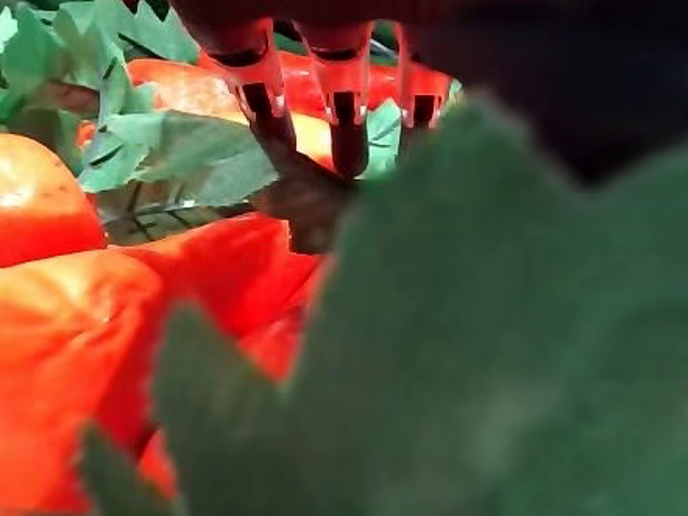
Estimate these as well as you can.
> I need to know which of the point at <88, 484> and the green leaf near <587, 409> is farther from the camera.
the point at <88, 484>
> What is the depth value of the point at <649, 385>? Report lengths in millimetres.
~60 millimeters
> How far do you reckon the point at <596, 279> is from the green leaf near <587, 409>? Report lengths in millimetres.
~18 millimeters
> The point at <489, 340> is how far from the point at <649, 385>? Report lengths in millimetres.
~23 millimeters
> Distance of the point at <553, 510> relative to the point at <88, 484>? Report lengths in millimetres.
~77 millimeters
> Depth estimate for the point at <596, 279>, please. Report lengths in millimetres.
~59 millimeters
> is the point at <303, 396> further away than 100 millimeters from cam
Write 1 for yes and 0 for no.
0
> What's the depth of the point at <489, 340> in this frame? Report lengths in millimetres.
~64 millimeters
